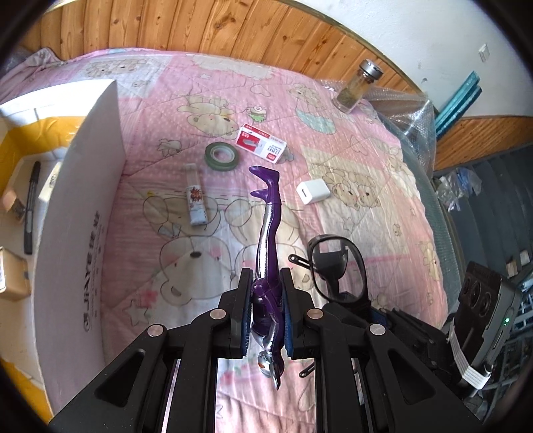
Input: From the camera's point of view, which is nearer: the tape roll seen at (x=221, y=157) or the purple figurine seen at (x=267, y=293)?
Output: The purple figurine.
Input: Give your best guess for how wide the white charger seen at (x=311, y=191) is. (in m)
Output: Roughly 0.032 m.
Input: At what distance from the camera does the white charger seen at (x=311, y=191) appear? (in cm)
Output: Roughly 28.5 cm.
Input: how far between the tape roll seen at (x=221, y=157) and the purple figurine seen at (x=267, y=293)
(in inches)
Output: Roughly 8.6 in.
